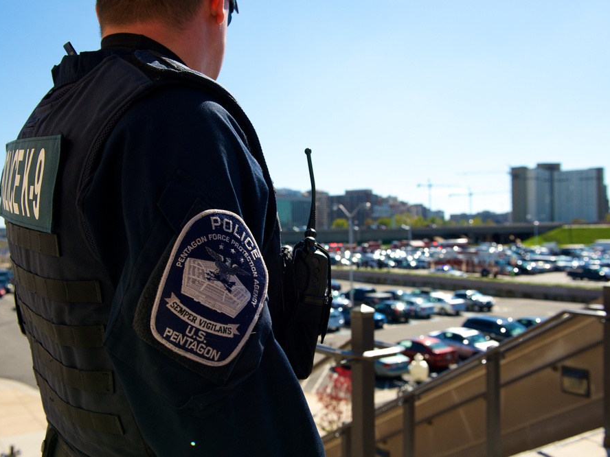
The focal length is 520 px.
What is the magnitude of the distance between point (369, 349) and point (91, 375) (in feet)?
5.88

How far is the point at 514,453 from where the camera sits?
4.59m

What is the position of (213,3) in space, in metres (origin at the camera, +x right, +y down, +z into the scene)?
(-0.19, -0.46, 1.07)

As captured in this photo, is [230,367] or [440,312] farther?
[440,312]

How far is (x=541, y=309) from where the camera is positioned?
2868 cm

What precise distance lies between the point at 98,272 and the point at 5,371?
19590 millimetres

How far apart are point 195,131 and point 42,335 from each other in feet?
2.20

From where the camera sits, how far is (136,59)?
948 mm

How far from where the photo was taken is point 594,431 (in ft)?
14.0

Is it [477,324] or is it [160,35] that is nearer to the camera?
[160,35]

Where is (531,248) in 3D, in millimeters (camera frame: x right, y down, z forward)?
(29457, 2644, 68931)

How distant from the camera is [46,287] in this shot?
41.6 inches

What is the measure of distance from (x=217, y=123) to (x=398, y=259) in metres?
53.2

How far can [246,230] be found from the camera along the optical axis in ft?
2.77

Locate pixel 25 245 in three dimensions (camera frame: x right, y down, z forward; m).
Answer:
(-0.61, 0.04, 1.13)

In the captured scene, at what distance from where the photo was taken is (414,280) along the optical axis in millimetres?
40267

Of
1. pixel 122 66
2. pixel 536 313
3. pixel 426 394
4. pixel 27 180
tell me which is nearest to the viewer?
pixel 122 66

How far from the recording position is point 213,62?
117 centimetres

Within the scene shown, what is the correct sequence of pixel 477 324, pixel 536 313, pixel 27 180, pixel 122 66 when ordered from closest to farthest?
pixel 122 66 < pixel 27 180 < pixel 477 324 < pixel 536 313

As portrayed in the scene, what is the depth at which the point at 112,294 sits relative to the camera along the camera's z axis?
94cm

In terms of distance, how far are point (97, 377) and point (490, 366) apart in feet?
11.9

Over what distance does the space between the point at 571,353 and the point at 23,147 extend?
4.41 m

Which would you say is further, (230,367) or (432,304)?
(432,304)
